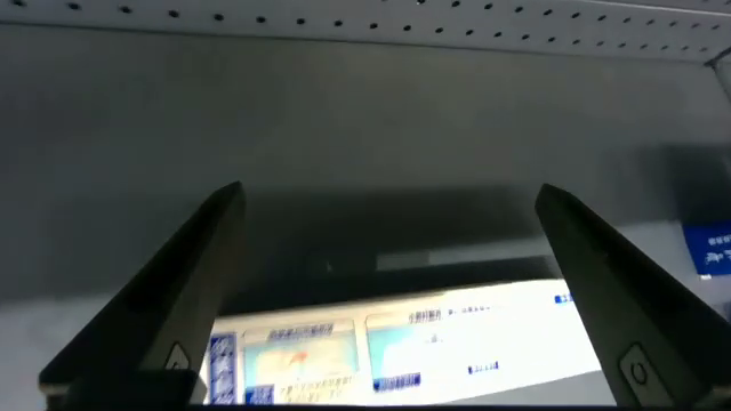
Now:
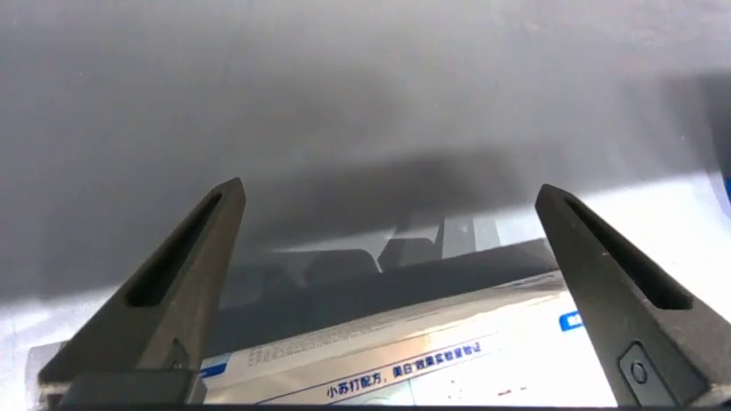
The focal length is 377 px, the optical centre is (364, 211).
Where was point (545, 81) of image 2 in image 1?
[546, 145]
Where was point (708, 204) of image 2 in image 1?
[670, 248]
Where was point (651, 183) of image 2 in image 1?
[625, 228]
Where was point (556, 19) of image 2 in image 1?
[557, 99]
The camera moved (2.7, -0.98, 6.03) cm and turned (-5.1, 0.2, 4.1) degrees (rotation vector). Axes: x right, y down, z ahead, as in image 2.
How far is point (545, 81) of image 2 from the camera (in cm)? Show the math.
In image 1: (546, 145)
Lens distortion: small
Without the rotation = (546, 145) rotated by (5.1, -0.2, -4.1) degrees = (542, 97)
Disparity in y = 97 - 81 = 16 px
Pixels from centre = 97 - 211 = -114 px
Depth = (focal length · move down - pixels from centre · move ahead) / disparity = (377 · (-0.98) - (-114) · 6.03) / 16 = (-369.46 - (-687.42)) / 16 = 317.96 / 16 = 19.9 cm
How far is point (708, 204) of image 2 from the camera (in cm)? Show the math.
In image 1: (670, 248)
Lens distortion: small
Without the rotation = (670, 248) rotated by (5.1, -0.2, -4.1) degrees = (668, 193)
Disparity in x = 668 - 708 = -40 px
Pixels from centre = 668 - 364 = 304 px
Depth = (focal length · move right - pixels from centre · move ahead) / disparity = (377 · 2.7 - 304 · 6.03) / (-40) = (1017.9 - 1833.12) / (-40) = -815.22 / (-40) = 20.4 cm
